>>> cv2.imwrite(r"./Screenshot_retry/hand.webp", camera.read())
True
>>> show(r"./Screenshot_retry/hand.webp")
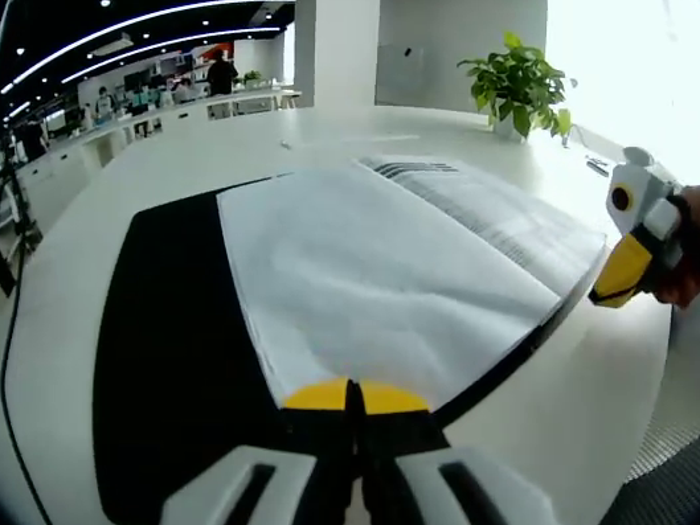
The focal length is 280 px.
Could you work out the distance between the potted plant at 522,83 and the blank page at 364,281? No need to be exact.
83 cm
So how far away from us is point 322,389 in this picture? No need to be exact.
10 cm
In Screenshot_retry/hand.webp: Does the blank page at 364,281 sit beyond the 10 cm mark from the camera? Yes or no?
Yes
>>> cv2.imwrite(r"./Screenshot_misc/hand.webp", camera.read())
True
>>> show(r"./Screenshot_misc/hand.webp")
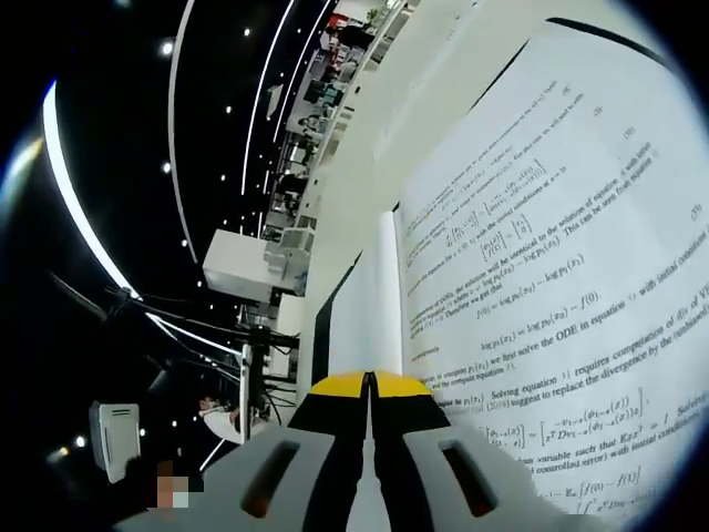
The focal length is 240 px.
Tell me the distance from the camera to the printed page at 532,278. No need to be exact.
6 cm
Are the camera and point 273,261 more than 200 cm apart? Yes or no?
Yes
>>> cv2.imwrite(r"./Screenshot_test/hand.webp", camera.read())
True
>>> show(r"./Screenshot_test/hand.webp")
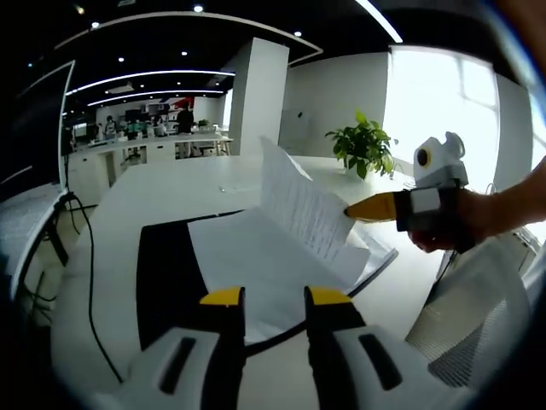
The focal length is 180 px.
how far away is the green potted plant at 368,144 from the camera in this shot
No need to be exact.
78 cm
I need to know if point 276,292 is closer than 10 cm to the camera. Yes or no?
No
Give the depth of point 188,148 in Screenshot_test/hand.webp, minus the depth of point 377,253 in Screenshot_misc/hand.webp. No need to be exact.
365 cm
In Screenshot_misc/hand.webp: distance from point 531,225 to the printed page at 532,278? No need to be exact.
2 cm
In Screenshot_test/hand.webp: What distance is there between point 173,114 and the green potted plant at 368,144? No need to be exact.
526 cm
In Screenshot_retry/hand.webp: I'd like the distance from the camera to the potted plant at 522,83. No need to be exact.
57 cm
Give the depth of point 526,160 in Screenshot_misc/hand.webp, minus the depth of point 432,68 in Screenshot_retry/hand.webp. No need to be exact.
-244 cm
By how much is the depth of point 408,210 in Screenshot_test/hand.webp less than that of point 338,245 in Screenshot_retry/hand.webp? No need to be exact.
8 cm
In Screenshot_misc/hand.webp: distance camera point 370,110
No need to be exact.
43 cm
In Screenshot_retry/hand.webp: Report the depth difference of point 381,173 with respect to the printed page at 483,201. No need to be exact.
4 cm
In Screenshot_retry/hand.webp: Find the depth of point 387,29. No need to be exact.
275 cm
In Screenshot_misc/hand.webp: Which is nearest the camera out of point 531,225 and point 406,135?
Point 531,225
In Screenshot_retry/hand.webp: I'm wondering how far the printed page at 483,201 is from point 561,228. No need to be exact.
10 cm
